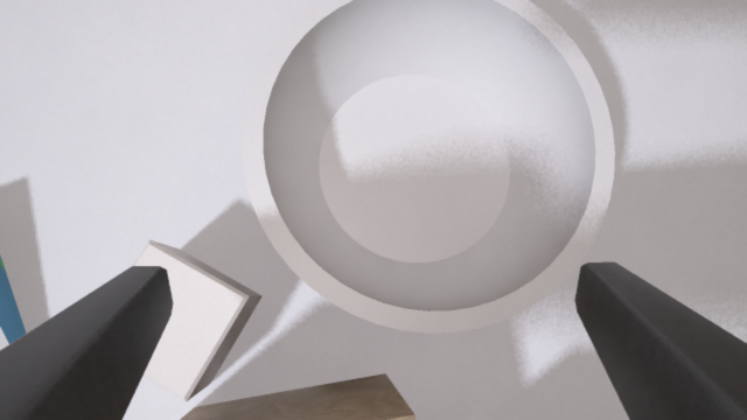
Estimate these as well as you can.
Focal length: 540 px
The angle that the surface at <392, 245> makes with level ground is 0 degrees.
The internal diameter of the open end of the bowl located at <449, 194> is 76mm.
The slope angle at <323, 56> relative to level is 66 degrees.
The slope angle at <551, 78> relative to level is 75 degrees.
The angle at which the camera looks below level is 80 degrees.
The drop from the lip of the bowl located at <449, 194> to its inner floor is 25mm.
